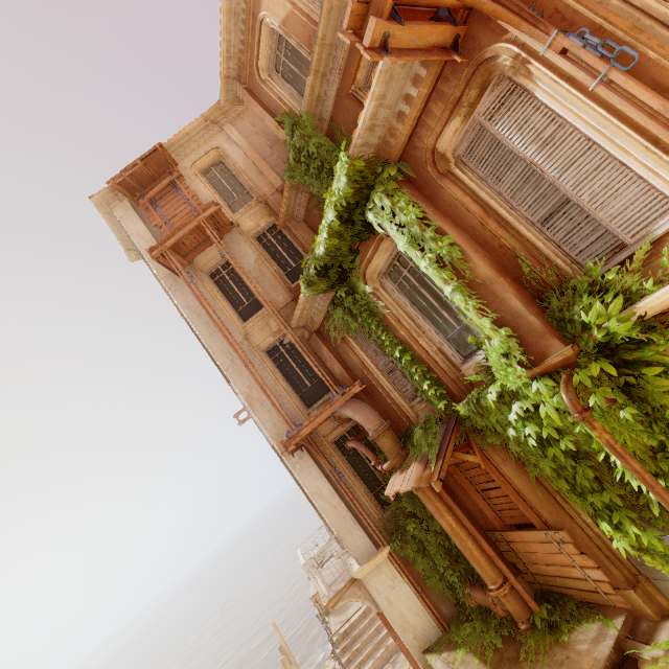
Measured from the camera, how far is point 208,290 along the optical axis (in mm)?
12188

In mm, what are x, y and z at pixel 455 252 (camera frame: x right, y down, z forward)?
(1853, -1259, 5133)

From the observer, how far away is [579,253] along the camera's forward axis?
14.9ft

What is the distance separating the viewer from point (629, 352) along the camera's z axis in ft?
13.8

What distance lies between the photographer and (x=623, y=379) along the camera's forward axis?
4.38 m

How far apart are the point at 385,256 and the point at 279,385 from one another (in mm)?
6025

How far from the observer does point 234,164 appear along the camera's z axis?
1330 centimetres

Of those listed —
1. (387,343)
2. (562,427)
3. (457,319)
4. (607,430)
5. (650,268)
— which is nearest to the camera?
(650,268)

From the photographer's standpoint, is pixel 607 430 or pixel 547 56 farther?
pixel 607 430

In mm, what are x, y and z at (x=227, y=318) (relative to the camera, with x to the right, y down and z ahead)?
(-3781, -572, 11805)

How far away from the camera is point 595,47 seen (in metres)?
3.32

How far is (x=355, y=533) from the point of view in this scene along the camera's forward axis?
9719 millimetres

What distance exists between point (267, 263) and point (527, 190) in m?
9.05

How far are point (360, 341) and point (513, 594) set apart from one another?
6.68 meters

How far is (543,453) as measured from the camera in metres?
5.66

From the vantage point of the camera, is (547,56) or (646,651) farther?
(646,651)

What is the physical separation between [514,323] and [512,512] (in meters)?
5.07

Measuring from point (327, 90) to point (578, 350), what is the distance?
8569 mm

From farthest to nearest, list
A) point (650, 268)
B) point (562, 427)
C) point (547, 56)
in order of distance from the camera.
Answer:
1. point (562, 427)
2. point (650, 268)
3. point (547, 56)

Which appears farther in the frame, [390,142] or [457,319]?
[457,319]

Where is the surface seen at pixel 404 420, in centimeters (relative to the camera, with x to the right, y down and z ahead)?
(185, 229, 889)

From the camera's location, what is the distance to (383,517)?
33.0 feet

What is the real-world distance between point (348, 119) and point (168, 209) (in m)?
8.04
